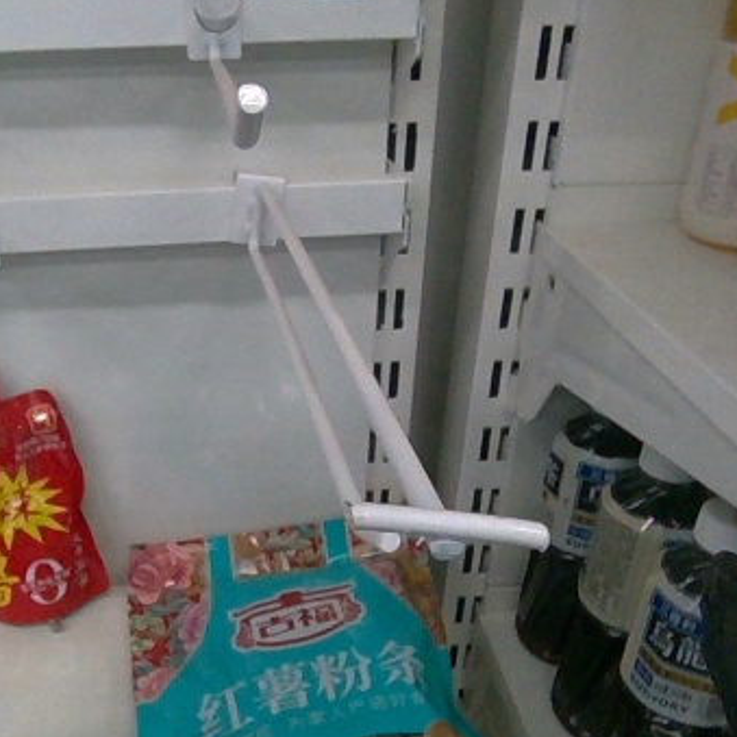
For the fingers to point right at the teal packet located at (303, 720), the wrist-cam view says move down.
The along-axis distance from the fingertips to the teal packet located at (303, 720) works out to 22.5 centimetres.
